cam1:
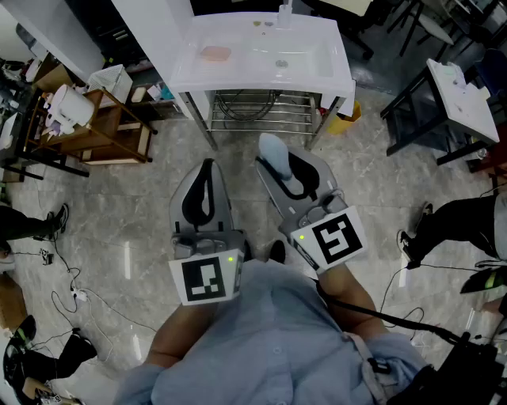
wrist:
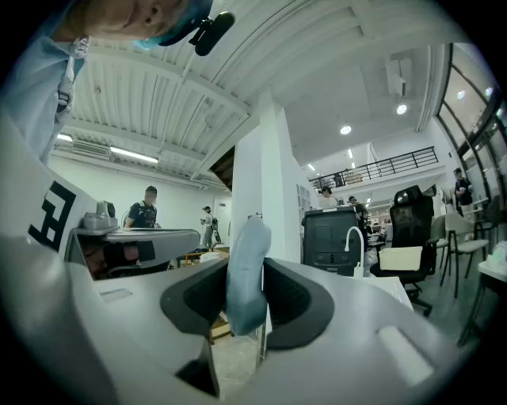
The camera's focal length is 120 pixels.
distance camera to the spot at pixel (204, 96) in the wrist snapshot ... 1.3 m
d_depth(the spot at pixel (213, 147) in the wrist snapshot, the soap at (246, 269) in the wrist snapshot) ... 2.2 m
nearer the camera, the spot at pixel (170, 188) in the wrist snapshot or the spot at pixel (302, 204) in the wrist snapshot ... the spot at pixel (302, 204) in the wrist snapshot
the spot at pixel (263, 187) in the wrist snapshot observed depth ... 1.0 m
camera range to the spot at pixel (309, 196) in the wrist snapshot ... 3.0 m
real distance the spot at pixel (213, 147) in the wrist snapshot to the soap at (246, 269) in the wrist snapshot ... 2.6 m
